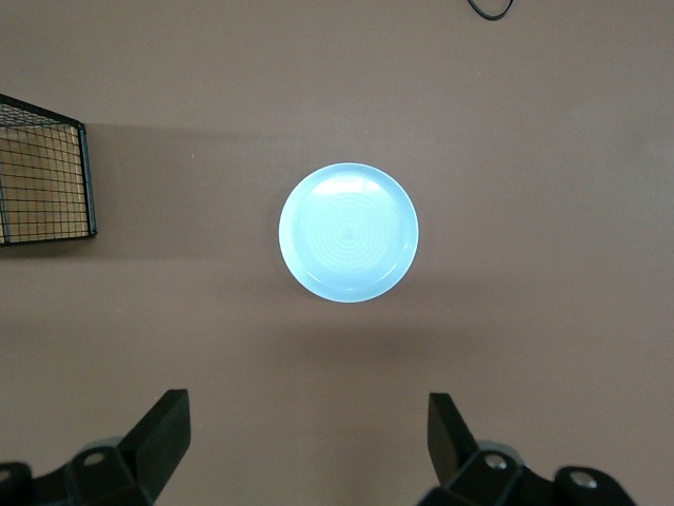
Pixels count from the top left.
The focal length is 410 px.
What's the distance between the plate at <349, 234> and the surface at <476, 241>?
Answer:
17.3 cm
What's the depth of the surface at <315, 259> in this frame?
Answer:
55.8 cm
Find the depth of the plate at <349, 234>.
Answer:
55.5 cm
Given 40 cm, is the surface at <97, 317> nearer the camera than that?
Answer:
nope
